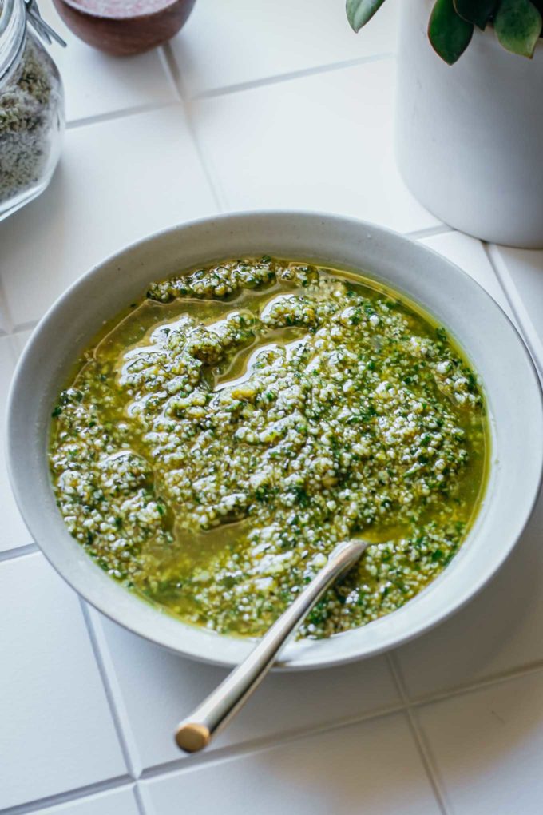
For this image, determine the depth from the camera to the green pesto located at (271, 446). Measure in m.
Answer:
0.541 meters
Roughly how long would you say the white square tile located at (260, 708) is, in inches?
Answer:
3.9 inches
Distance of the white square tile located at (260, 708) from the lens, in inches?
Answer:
20.4 inches
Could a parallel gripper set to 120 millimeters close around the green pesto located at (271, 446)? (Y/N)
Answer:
N
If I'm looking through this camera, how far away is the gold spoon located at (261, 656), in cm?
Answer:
47.3 centimeters
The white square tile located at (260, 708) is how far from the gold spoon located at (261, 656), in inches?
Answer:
2.1 inches
